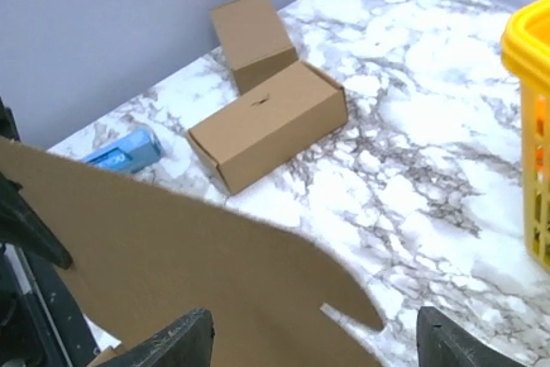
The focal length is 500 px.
Input: how long the cardboard located at (297, 106) is?
(1) 0.12 m
(2) 0.19 m
Output: 2
Input: the cardboard located at (297, 106) broader than 0.17 m
(1) Yes
(2) No
Output: 2
Input: Which of the two, the box located at (258, 47) or the cardboard located at (297, 106), is further from the camera?
(1) the cardboard
(2) the box
Output: 2
